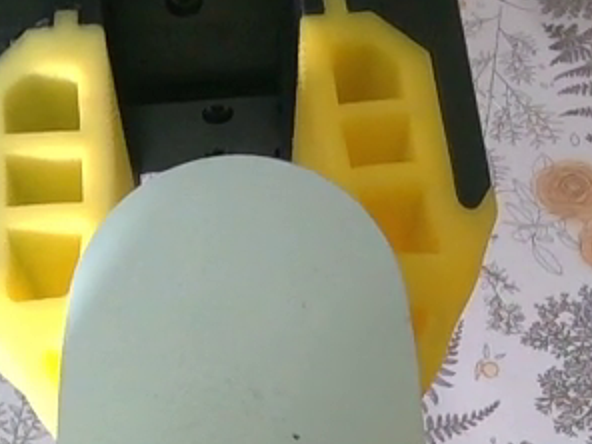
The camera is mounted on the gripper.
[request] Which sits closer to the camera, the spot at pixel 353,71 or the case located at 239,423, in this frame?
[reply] case located at 239,423
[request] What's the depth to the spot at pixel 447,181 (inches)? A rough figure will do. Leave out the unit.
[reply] 5
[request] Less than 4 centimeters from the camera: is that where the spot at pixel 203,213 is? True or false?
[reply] false
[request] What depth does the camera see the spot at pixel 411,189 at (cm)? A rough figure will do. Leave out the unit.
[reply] 11
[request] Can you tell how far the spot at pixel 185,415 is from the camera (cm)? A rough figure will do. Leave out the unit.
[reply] 8
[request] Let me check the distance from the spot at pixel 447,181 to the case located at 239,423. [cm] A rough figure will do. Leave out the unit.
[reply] 5
